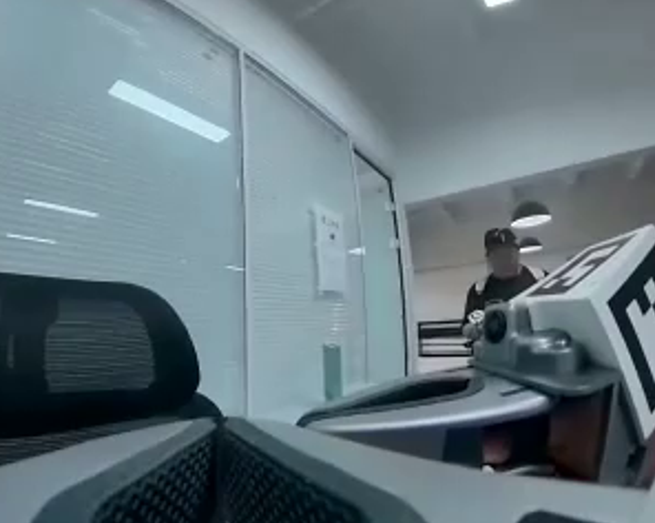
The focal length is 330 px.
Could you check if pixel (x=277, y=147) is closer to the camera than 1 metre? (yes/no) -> no
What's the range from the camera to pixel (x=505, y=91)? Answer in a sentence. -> The camera is 2.7 metres from pixel (x=505, y=91).
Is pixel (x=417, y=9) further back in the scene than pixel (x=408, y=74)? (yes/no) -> no
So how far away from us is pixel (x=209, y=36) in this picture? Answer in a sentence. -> Its depth is about 1.2 metres.
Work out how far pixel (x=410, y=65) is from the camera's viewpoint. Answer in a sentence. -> I'd say 3.0 metres.
